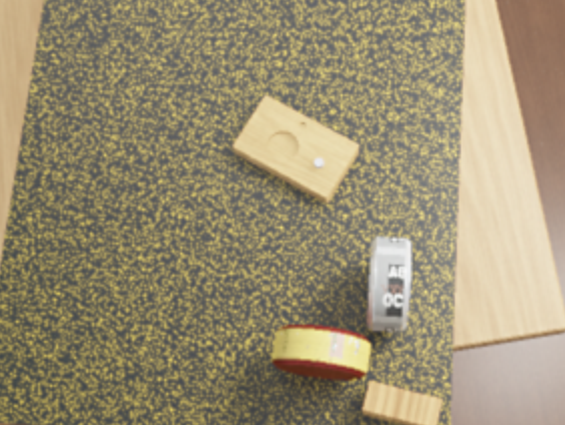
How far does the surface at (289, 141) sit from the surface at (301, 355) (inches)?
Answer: 9.2
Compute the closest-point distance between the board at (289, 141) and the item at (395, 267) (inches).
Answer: 2.7
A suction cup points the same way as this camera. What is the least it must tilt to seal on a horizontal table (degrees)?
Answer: 18
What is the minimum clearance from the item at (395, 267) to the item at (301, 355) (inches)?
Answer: 0.4
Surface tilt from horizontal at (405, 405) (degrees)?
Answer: 0
